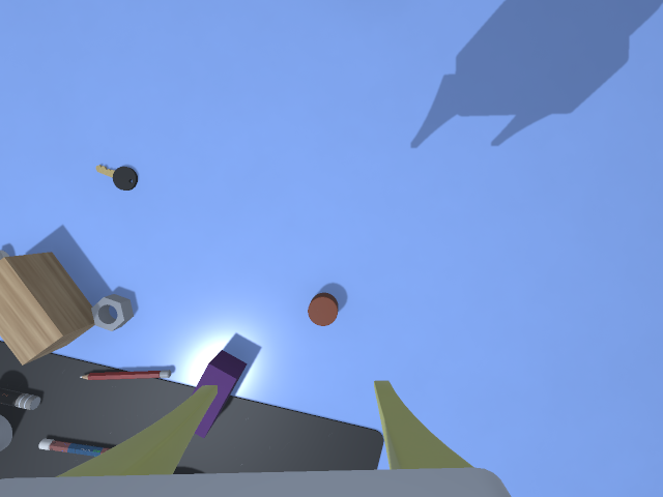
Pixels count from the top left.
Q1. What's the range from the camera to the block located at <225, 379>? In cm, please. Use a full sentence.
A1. The range from the camera to the block located at <225, 379> is 35.1 cm.

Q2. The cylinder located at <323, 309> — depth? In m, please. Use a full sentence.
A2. The distance between the lens and the cylinder located at <323, 309> is 0.359 m.

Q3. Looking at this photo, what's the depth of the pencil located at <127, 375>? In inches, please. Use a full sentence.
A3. The range from the camera to the pencil located at <127, 375> is 15.2 in.

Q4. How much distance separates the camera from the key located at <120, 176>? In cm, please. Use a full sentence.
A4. Looking through the camera, the key located at <120, 176> is about 37.5 cm away.

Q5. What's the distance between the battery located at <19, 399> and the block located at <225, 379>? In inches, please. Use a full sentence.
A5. Measured in 3D, the distance from the battery located at <19, 399> to the block located at <225, 379> is 9.4 in.

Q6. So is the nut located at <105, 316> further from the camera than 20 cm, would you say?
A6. Yep

